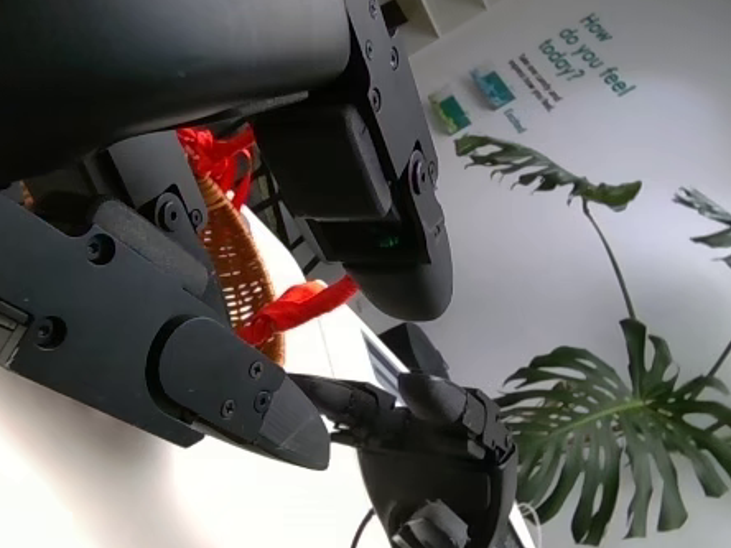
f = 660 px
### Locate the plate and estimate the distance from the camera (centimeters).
I don't see the plate anywhere in the frame.

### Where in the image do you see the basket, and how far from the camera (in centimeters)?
239,265, 43 cm

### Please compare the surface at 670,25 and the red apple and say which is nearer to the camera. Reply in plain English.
No red apple in view, so I can't say.

